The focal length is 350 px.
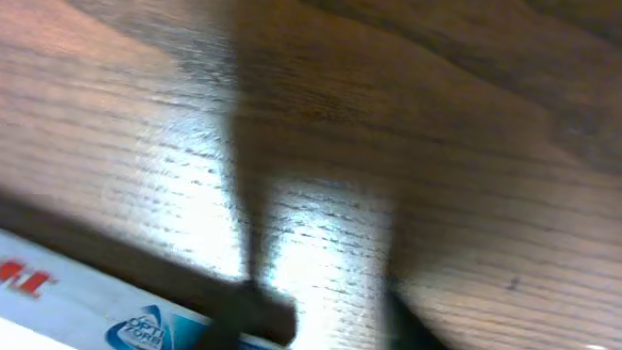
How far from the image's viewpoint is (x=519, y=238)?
0.087 meters

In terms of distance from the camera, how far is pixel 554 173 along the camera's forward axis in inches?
3.12

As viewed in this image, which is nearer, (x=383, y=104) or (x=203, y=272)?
(x=383, y=104)

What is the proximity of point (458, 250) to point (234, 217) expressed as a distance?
58mm

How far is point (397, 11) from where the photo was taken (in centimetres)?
6.6

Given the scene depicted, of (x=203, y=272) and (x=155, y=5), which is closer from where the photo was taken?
(x=155, y=5)

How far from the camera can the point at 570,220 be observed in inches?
3.33

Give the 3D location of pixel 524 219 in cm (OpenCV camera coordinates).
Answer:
(5.2, 1.1, 8.5)

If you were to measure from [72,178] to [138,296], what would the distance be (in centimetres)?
3.7

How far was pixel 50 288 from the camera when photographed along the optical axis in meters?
0.089

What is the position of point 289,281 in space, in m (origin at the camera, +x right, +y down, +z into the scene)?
(-0.006, 0.029, 0.095)

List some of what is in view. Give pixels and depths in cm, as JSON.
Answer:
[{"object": "box", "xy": [61, 299], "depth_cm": 8.8}]

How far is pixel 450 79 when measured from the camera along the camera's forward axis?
71 millimetres

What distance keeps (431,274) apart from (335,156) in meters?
0.043

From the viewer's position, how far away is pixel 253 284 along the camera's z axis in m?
0.096

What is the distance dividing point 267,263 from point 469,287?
2.19 inches

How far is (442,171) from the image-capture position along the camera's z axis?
8.0cm
